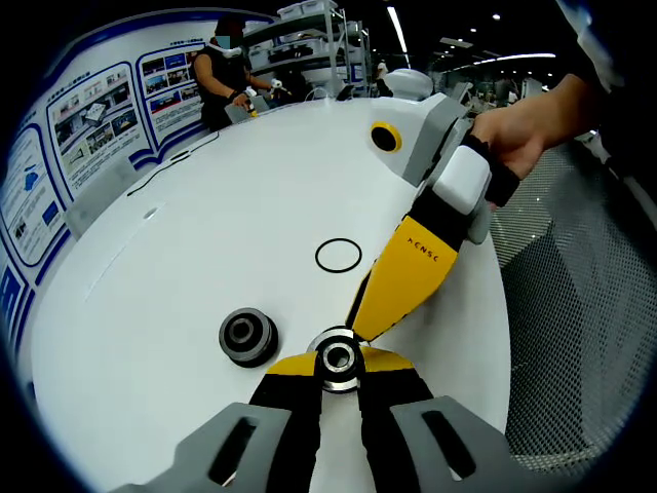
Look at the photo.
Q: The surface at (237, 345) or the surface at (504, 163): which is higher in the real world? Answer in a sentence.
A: It's the surface at (504, 163).
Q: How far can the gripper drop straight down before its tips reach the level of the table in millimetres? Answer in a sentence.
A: The tips are 26 millimeters up.
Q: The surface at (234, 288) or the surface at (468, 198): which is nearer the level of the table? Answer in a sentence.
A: The surface at (234, 288) is lower.
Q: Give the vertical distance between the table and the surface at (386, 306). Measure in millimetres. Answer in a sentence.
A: It's 61 millimeters up.
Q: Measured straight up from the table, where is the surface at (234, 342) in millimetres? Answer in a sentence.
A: It's 20 millimeters up.
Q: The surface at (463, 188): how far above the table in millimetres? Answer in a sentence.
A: It's 107 millimeters up.
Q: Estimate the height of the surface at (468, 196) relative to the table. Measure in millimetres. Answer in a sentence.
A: Its height is 105 millimeters.
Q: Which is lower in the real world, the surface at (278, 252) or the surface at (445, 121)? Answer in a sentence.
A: It's the surface at (278, 252).
